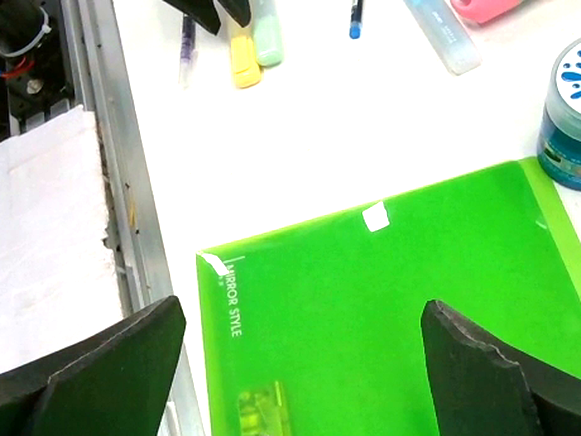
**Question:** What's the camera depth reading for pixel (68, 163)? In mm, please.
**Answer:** ~472 millimeters.

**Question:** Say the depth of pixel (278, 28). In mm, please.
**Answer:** ~442 millimeters.

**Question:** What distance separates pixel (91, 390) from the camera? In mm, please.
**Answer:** ~92 millimeters.

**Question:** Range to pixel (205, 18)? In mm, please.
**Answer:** ~446 millimeters.

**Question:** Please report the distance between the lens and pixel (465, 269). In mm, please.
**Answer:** ~304 millimeters.

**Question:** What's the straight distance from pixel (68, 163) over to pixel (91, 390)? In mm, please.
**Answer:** ~423 millimeters.

